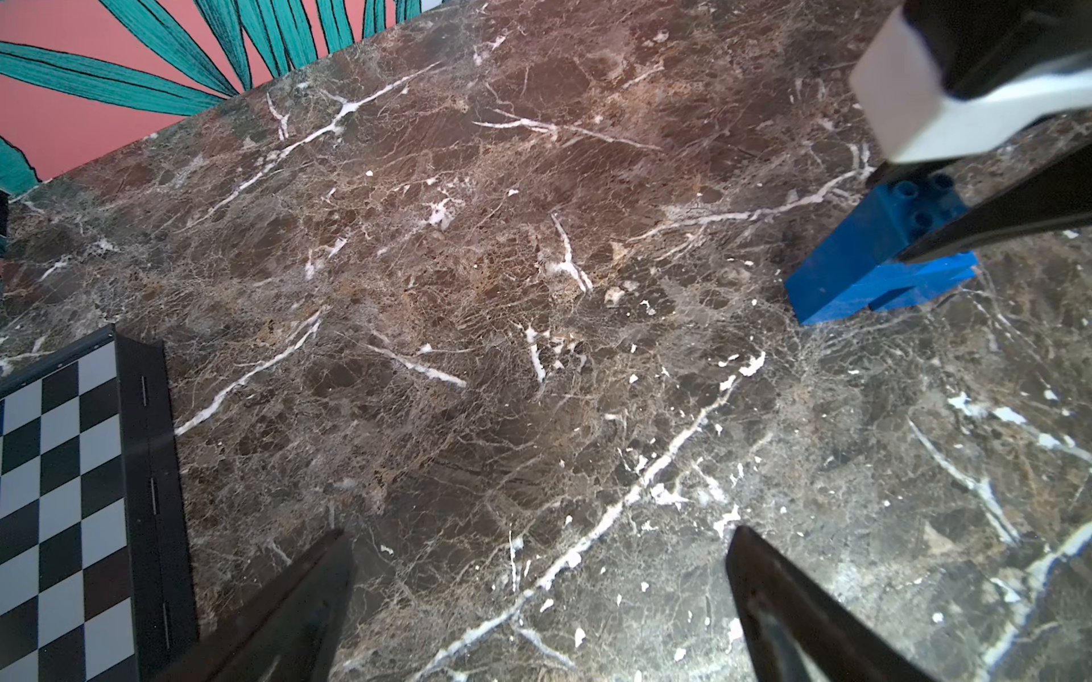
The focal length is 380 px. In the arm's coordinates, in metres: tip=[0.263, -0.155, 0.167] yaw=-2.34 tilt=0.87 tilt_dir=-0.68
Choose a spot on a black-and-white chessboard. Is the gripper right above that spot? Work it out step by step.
Black-and-white chessboard: at (96, 590)
Spot straight below the gripper: (564, 519)
Gap right in the image ≈ -0.266 m
Gap up in the image ≈ -0.034 m
Image right, in the arm's axes = (cos(yaw), sin(yaw)) = (cos(-2.34), sin(-2.34)) = (-0.696, -0.718)
Image up, in the arm's axes = (-sin(yaw), cos(yaw)) = (0.718, -0.696)
Move = gap right * image right + gap up * image up = -0.266 * (-0.696, -0.718) + (-0.034) * (0.718, -0.696) = (0.161, 0.215) m
Target = tip + move = (0.263, -0.155) + (0.161, 0.215) = (0.424, 0.060) m
Distance to move = sqrt(0.161^2 + 0.215^2) = 0.269 m
Lined up (within 0.02 m)? 0.269 >= 0.02, so no
